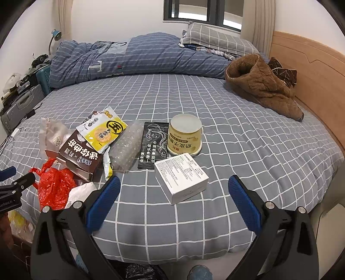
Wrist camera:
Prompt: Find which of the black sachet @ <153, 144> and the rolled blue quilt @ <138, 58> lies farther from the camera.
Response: rolled blue quilt

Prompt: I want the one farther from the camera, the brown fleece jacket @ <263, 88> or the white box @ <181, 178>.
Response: brown fleece jacket

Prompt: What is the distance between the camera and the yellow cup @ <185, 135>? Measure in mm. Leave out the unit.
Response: 255

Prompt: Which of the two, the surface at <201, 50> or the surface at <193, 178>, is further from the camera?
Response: surface at <201, 50>

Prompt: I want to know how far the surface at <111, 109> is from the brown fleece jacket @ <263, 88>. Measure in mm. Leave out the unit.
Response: 633

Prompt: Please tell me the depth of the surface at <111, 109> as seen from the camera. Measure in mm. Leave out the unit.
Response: 301

